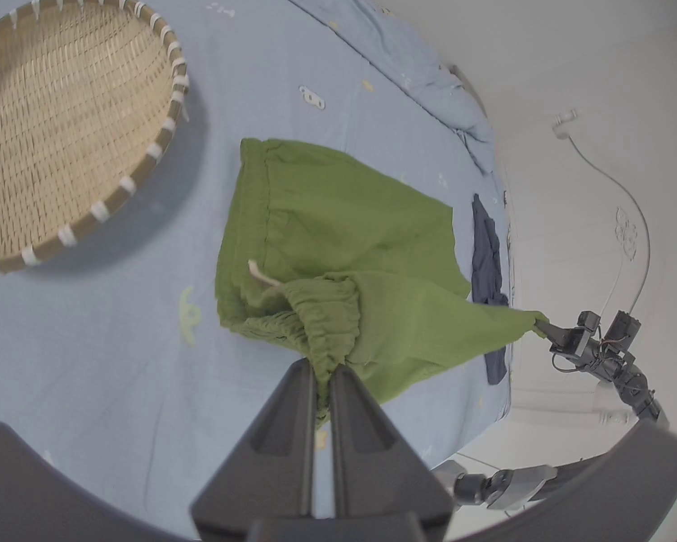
- Tell me by how much point x=494, y=64 is farther from the camera than point x=167, y=271.
(A) 178.7 cm (B) 380.2 cm (C) 84.0 cm
- C
- Let me know the depth of point x=368, y=172.
(A) 86.6 cm (B) 21.9 cm (C) 54.8 cm (D) 34.7 cm
- D
- Is it point x=425, y=419 or point x=168, y=100 that's farther from the camera?
(A) point x=425, y=419 (B) point x=168, y=100
- A
- What's the camera depth reading for point x=251, y=91?
(A) 24.2 cm (B) 49.9 cm
- A
- What is the depth value of point x=516, y=277?
(A) 533.2 cm (B) 93.1 cm (C) 298.0 cm (D) 166.6 cm
- B
